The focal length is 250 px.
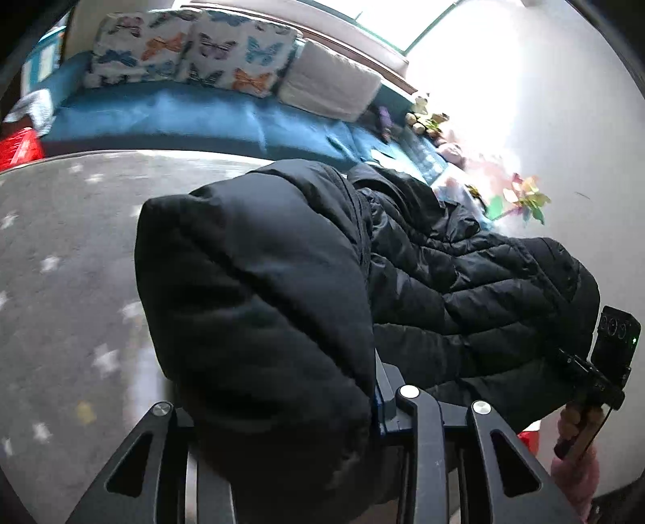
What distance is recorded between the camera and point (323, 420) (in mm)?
65

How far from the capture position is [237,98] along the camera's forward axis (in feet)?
3.587

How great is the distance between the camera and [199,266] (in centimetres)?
6.3

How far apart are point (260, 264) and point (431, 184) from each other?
192.2 cm

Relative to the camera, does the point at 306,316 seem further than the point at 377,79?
No

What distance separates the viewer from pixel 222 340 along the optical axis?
6.1 cm

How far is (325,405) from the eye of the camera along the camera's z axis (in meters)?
0.066

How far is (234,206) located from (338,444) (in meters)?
0.081

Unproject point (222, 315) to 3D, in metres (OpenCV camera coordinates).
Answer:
(-0.028, 0.010, 0.063)

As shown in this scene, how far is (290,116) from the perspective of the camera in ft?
4.104

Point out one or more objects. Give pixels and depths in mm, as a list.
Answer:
- blue sheet (182, 117): 834 mm
- white pillow (331, 85): 1303 mm
- black puffer jacket (258, 282): 69 mm

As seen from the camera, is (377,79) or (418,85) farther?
(418,85)

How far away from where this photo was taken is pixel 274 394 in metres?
0.061

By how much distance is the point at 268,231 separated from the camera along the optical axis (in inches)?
2.96

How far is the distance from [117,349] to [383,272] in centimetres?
26.8

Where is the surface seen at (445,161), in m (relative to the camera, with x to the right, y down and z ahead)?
(0.926, -0.911, 1.600)

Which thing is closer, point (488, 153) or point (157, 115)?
point (157, 115)

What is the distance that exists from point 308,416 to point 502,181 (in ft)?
6.355
